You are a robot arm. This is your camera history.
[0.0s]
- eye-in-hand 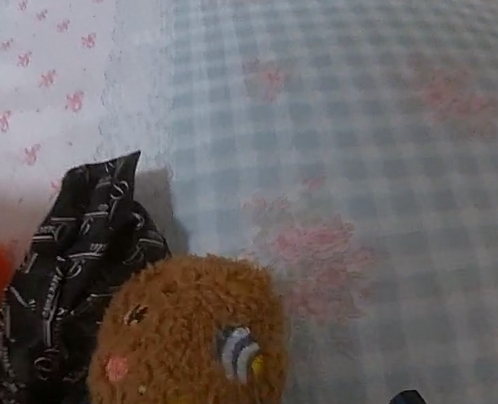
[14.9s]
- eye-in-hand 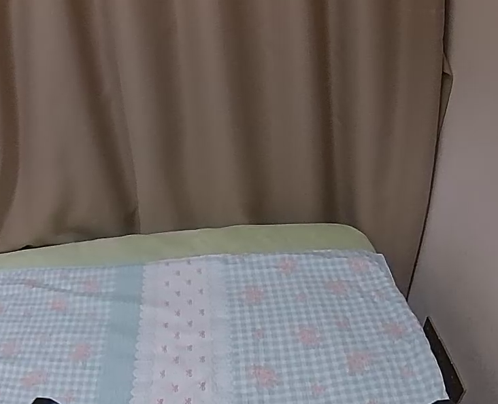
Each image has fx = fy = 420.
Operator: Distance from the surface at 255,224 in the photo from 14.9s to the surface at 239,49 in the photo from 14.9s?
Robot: 426 millimetres.
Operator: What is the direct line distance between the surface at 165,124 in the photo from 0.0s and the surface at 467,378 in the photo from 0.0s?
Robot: 166 millimetres.
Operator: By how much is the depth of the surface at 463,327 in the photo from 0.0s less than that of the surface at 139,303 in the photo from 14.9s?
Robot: 653 millimetres.
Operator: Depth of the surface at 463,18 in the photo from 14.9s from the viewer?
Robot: 756 millimetres.
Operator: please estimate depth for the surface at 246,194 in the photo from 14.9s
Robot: 1049 millimetres.
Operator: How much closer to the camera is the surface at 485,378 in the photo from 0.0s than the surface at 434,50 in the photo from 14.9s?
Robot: 715 millimetres.
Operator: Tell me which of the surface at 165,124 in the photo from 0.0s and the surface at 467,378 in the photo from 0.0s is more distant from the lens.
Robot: The surface at 165,124 in the photo from 0.0s.
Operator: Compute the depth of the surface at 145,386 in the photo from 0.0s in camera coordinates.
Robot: 88 millimetres.
